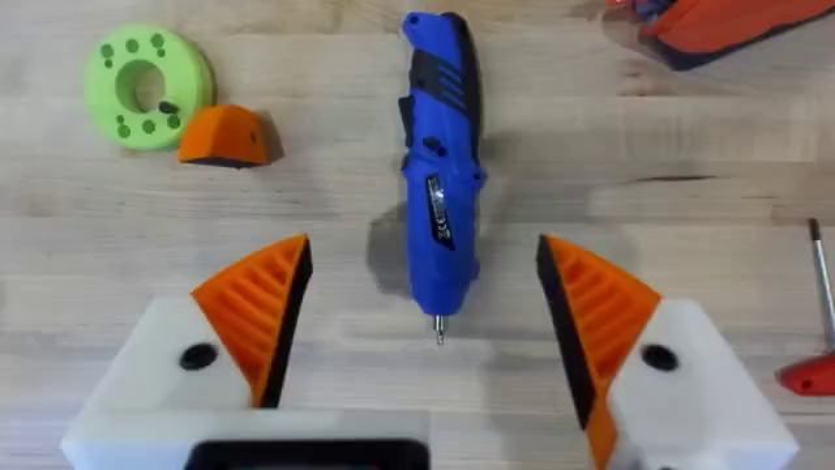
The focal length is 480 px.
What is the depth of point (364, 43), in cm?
34.7
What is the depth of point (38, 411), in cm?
38.8
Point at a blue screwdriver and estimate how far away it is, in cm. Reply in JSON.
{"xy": [439, 156], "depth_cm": 31.1}
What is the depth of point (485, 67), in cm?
34.3
